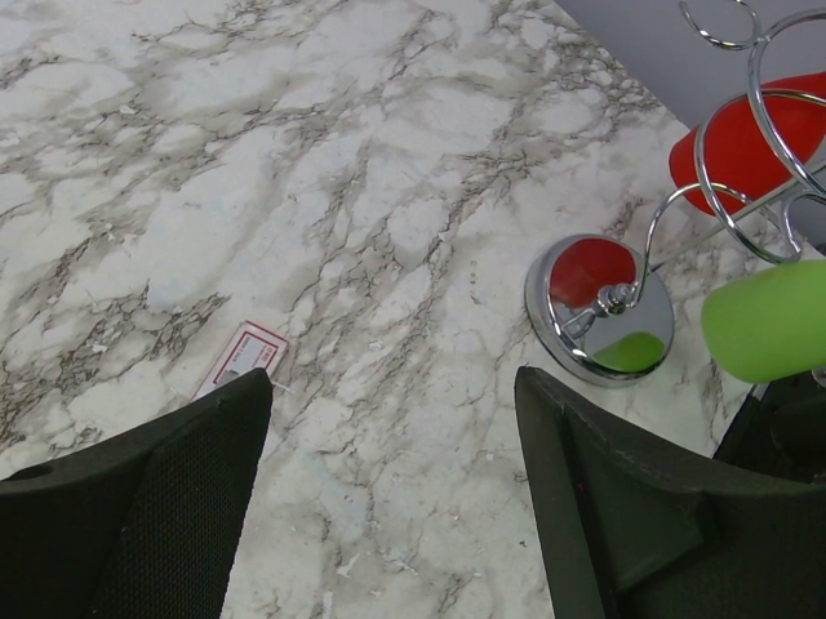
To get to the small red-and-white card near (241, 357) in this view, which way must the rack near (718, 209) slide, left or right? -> left
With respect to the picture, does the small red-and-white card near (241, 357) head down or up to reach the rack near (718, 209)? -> up
